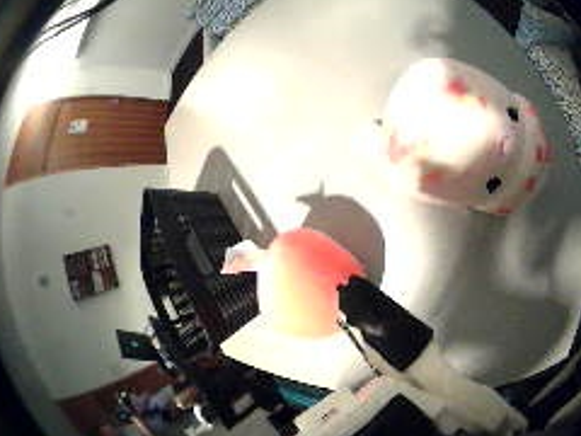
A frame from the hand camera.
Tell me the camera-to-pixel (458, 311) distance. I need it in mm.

131 millimetres

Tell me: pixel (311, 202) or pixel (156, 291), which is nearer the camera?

pixel (311, 202)

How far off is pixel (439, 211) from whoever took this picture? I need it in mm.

144 millimetres

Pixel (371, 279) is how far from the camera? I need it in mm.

194 millimetres

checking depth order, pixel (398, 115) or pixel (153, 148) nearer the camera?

pixel (398, 115)

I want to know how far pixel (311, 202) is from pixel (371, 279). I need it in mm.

122 millimetres

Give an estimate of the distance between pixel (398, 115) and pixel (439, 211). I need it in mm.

110 millimetres

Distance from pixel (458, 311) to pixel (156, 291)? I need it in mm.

658 millimetres

